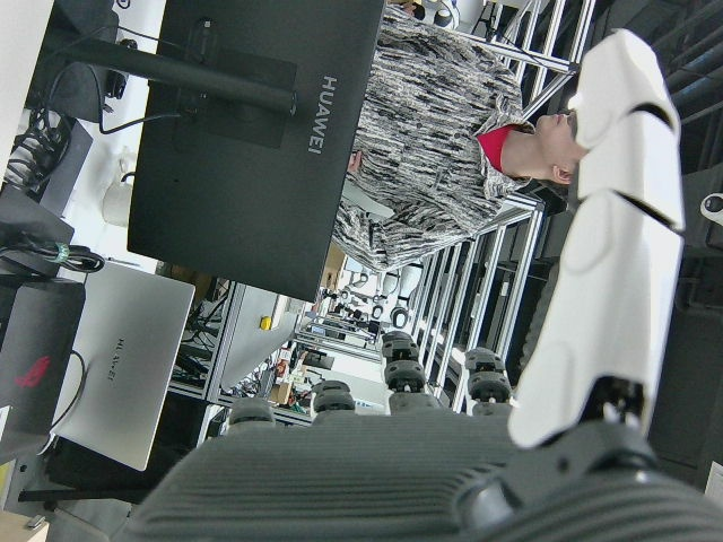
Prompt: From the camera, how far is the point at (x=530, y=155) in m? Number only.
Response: 1.260

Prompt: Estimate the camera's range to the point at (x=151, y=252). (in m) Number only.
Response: 0.815

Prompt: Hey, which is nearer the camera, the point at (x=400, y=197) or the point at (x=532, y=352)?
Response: point at (x=532, y=352)

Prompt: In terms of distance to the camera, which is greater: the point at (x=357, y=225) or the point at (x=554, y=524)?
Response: point at (x=357, y=225)

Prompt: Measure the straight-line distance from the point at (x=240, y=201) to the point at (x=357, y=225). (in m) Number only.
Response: 0.603

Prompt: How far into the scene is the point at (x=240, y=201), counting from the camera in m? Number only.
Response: 0.769

